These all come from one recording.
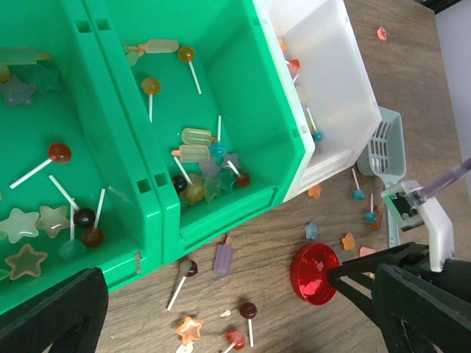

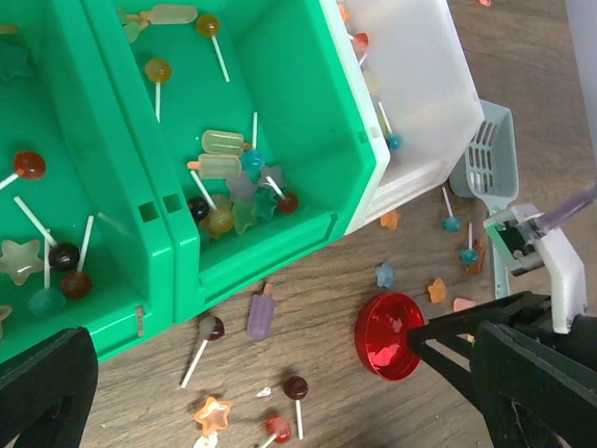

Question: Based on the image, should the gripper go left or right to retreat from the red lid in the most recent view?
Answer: left

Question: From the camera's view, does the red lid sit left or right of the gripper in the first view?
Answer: right

